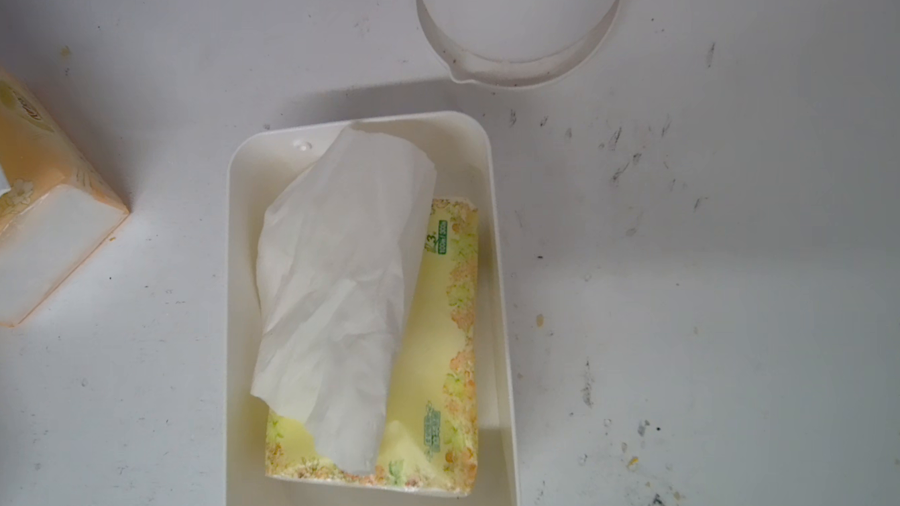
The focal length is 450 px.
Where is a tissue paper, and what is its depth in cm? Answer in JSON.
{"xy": [344, 230], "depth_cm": 19.0}
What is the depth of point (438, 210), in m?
0.21
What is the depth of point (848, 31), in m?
0.26
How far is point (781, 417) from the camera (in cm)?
23.2
